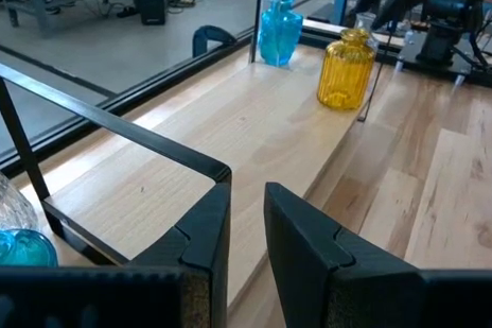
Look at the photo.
Depth from the camera, the blue vase at (279, 20) as reference: is the amber-yellow vase at (350, 55) closer or farther? Closer
Should the amber-yellow vase at (350, 55) go left or right if it is to be horizontally centred in this photo? Left
Is the amber-yellow vase at (350, 55) narrow enough to go between the gripper's fingers at their full opening of 10 cm? True or false? True
